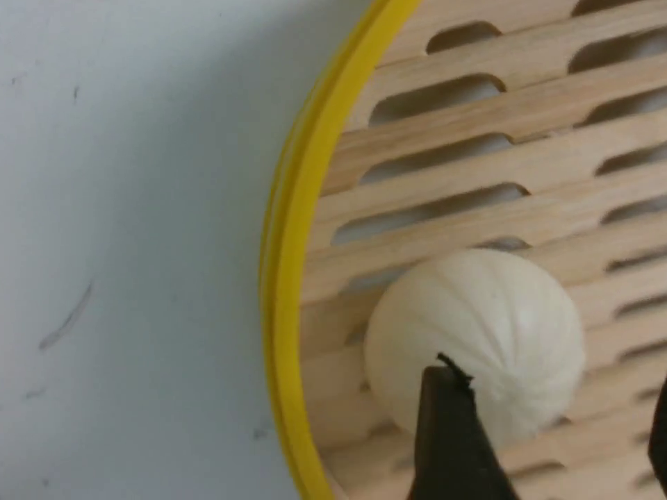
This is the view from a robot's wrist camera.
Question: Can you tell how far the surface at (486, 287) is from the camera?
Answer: 140 millimeters

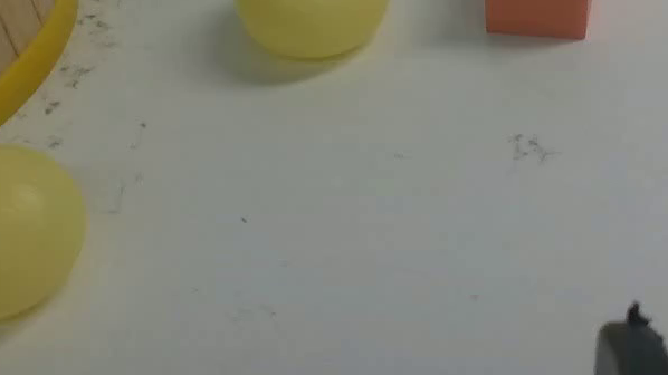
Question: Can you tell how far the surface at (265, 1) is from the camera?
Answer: 335 millimeters

